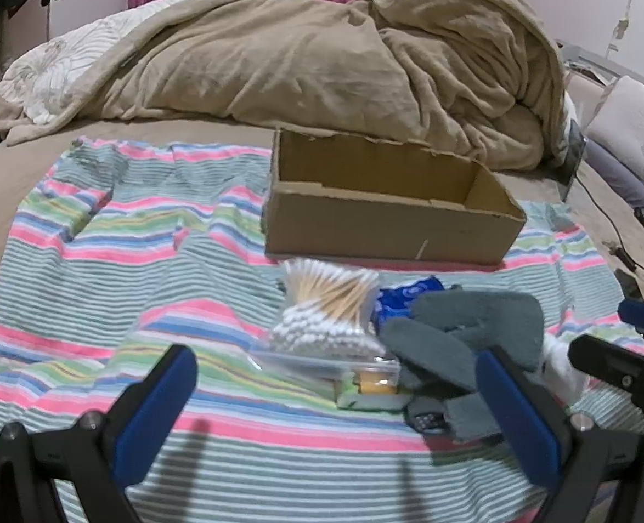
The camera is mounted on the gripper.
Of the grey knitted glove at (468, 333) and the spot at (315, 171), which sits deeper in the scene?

spot at (315, 171)

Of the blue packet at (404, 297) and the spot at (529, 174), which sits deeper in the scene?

spot at (529, 174)

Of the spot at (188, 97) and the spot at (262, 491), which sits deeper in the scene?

spot at (188, 97)

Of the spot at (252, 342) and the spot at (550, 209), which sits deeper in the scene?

spot at (550, 209)

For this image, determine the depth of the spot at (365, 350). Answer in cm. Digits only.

19

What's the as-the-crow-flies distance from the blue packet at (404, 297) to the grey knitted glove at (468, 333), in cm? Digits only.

6

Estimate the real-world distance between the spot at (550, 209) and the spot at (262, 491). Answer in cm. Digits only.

57

